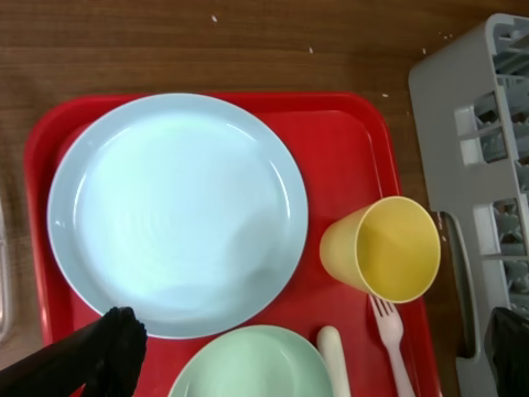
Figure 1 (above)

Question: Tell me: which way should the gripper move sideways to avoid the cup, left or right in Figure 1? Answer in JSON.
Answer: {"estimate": "left"}

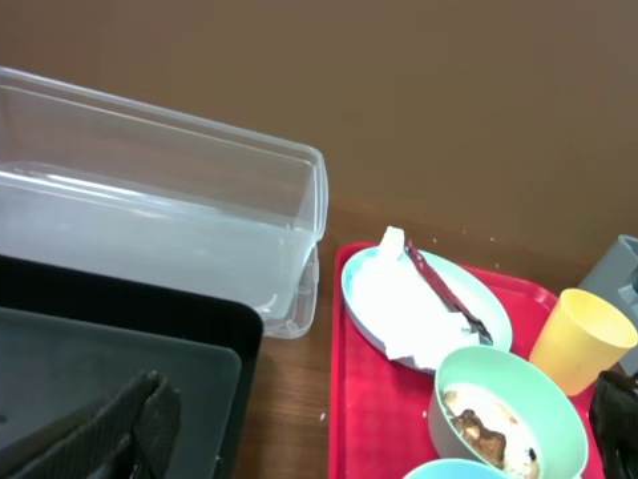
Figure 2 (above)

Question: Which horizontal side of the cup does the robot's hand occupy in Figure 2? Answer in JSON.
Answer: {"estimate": "left"}

